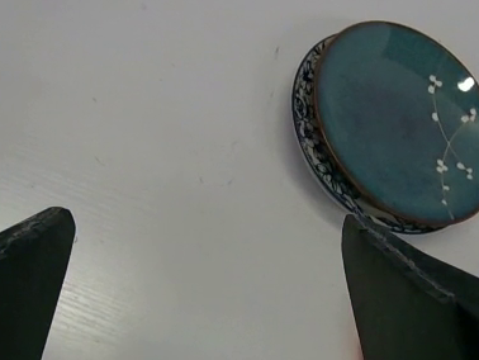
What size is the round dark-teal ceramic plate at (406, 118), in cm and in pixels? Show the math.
Real size ≈ 21.1 cm
Opposite edges: (354, 26), (460, 220)
Apparent size = √((460 - 354)² + (220 - 26)²) = 221 px
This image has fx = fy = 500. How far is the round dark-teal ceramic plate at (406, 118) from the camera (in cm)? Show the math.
Depth = focal length · real size / apparent size = 500 · 21.1 / 221 = 47.7 cm
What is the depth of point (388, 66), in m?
0.507
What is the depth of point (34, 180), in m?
0.397
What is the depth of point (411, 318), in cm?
9.4
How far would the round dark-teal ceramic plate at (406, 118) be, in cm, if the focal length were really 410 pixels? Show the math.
Depth = focal length · real size / apparent size = 410 · 21.1 / 221 = 39.1 cm
